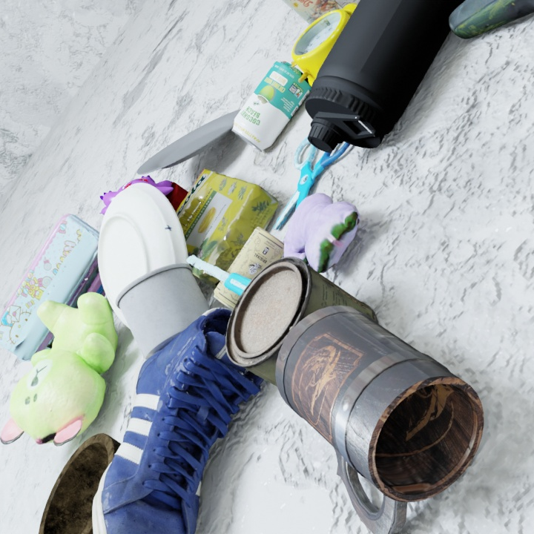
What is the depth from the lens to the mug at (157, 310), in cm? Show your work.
Opposite edges: (125, 326), (197, 283)
True span parallel to the image plane ≈ 8.5 cm
Span in pixels = √((197 − 125)² + (326 − 283)²) = 84 px
Focal length ≈ 680 px
Depth = focal length × true span / span in pixels = 680 × 8.5 / 84 = 68.8 cm
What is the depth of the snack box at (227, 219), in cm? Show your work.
Opposite edges: (246, 181), (199, 257)
True span parallel to the image plane ≈ 10.3 cm
Span in pixels = √((246 − 199)² + (257 − 181)²) = 89 px
Depth = focal length × true span / span in pixels = 680 × 10.3 / 89 = 78.7 cm
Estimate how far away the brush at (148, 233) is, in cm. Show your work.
Opposite edges: (98, 257), (178, 217)
True span parallel to the image plane ≈ 12.1 cm
Span in pixels = √((178 − 98)² + (257 − 217)²) = 89 px
Depth = focal length × true span / span in pixels = 680 × 12.1 / 89 = 92.4 cm
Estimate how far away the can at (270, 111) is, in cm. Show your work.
Opposite edges: (296, 68), (245, 141)
True span parallel to the image plane ≈ 10.7 cm
Span in pixels = √((296 − 245)² + (141 − 68)²) = 89 px
Depth = focal length × true span / span in pixels = 680 × 10.7 / 89 = 81.8 cm
